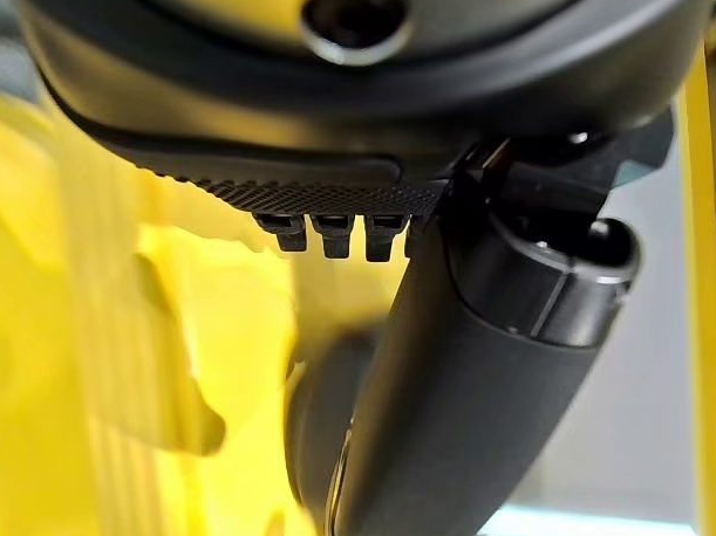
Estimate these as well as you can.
How far is the spot at pixel (556, 404) from me, looking through this camera, in centimeters?
5.7

How far is the spot at pixel (233, 107) from me, looking through this camera, in centimeters?
4.7

How far is the spot at pixel (445, 125) from me, looking through this camera, in centimeters?
4.7

How far is the spot at pixel (172, 33) from me, looking through this camera, in centimeters?
4.3

How far is the spot at pixel (440, 483) from me, looking through this camera, in centimeters?
6.9

How far is the spot at pixel (580, 124) from me, looking through this camera, in centimeters?
4.9

